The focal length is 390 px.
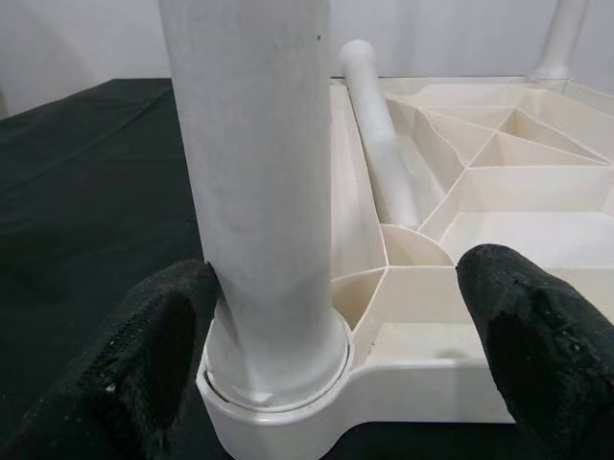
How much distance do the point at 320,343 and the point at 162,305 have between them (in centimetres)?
5.8

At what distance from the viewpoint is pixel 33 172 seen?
1.407 feet

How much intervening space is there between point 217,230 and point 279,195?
0.018 meters

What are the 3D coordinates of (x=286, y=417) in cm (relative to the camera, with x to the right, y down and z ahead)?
(-0.6, 5.8, 11.7)

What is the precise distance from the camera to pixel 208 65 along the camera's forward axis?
0.075m

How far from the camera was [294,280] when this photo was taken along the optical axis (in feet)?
0.327

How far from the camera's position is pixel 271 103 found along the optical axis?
78mm

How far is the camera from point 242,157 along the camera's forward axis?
0.270 feet

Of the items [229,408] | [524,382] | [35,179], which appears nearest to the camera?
[524,382]

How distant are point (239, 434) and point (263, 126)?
0.095 metres

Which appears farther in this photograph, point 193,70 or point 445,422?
point 445,422

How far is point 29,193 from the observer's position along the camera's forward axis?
393 mm

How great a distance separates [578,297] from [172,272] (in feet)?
0.261

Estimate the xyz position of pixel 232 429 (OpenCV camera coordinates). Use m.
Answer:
(-0.023, 0.064, 0.120)

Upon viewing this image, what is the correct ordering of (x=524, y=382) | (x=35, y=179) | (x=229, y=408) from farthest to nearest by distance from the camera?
(x=35, y=179) > (x=229, y=408) > (x=524, y=382)

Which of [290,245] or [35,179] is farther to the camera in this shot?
[35,179]

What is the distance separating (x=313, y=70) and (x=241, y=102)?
17 mm

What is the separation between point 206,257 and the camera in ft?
0.331

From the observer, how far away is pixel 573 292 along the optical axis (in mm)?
71

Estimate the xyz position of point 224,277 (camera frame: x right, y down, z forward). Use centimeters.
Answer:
(-2.1, 1.3, 9.8)

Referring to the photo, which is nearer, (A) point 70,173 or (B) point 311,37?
(B) point 311,37

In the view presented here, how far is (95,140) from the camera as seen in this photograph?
0.508 meters

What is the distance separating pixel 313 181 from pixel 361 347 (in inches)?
2.87
